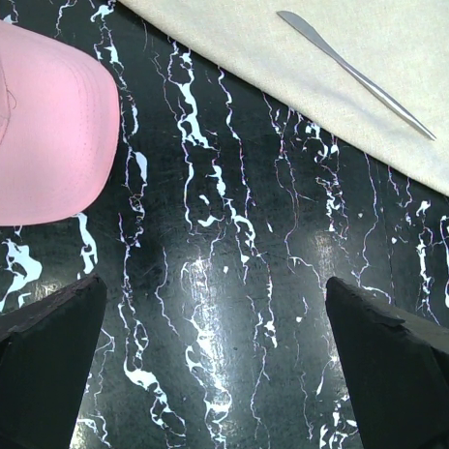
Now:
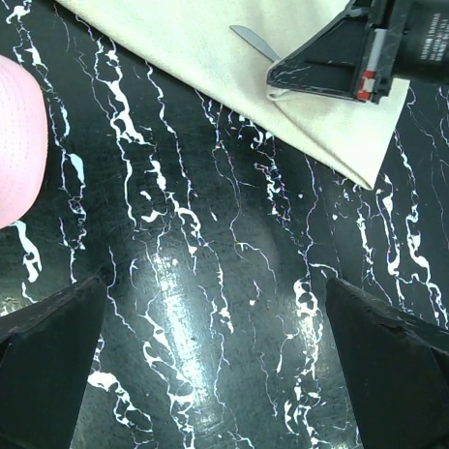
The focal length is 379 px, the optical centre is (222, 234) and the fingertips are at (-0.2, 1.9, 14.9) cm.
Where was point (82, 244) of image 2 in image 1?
[138, 242]
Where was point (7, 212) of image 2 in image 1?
[71, 203]
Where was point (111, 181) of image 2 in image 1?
[172, 182]
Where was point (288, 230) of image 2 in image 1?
[344, 249]
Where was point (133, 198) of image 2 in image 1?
[191, 201]
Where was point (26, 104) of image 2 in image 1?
[101, 101]
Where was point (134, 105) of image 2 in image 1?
[203, 109]
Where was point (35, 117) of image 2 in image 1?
[108, 114]
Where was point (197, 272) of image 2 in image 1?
[247, 282]
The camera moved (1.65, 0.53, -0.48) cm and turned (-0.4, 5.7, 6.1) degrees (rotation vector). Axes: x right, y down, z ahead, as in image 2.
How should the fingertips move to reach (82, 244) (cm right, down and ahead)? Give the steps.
Same point in image 1: (138, 242)
Lens distortion: small
With the camera's turn undone = (138, 242) rotated by (0.4, -5.7, -6.1) degrees = (99, 251)
Disparity in x = 99 - 82 = 17 px
Pixels from centre = 99 - 222 = -123 px
Depth = (focal length * move right - pixels from centre * move ahead) / disparity = (379 * 1.65 - (-123) * (-0.48)) / 17 = (625.35 - 59.04) / 17 = 566.31 / 17 = 33.3 cm
Right of the camera = (x - centre x) * depth / focal length = (82 - 222) * 33.3 / 379 = -12.3 cm
Down from the camera = (y - centre y) * depth / focal length = (244 - 234) * 33.3 / 379 = 0.9 cm
Offset = (right, down, depth) - fingertips = (-12.3, 0.9, 33.3) - (-0.2, 1.9, 14.9) = (-12.1, -1.0, 18.4) cm
Between the fingers? no
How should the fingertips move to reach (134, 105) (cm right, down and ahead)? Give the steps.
Same point in image 1: (203, 109)
Lens distortion: small
With the camera's turn undone = (203, 109) rotated by (0.4, -5.7, -6.1) degrees = (151, 109)
Disparity in x = 151 - 134 = 17 px
Pixels from centre = 151 - 222 = -71 px
Depth = (focal length * move right - pixels from centre * move ahead) / disparity = (379 * 1.65 - (-71) * (-0.48)) / 17 = (625.35 - 34.08) / 17 = 591.27 / 17 = 34.8 cm
Right of the camera = (x - centre x) * depth / focal length = (134 - 222) * 34.8 / 379 = -8.1 cm
Down from the camera = (y - centre y) * depth / focal length = (105 - 234) * 34.8 / 379 = -11.8 cm
Offset = (right, down, depth) - fingertips = (-8.1, -11.8, 34.8) - (-0.2, 1.9, 14.9) = (-7.9, -13.7, 19.9) cm
Between the fingers? no
